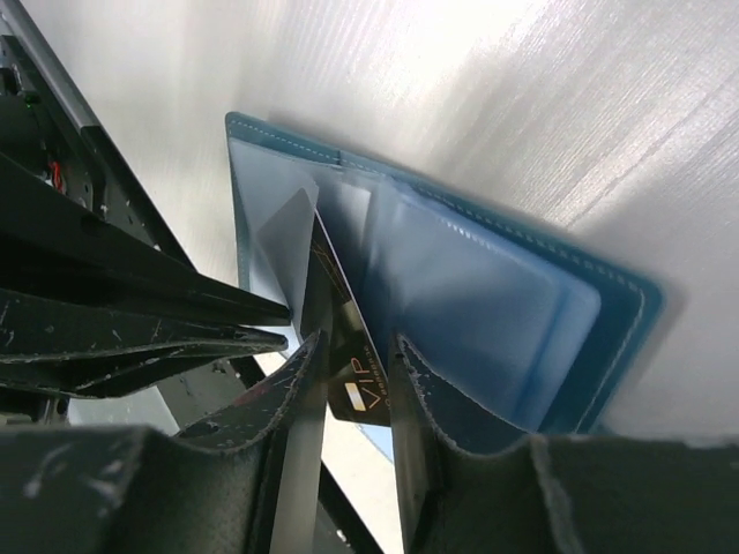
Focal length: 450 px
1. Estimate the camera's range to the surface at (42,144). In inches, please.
13.8
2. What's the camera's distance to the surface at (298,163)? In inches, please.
6.4
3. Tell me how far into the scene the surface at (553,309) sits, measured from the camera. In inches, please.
4.5
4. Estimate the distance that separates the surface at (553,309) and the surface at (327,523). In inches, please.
7.0
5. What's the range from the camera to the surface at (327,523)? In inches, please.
9.0
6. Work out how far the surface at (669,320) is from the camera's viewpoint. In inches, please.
3.9
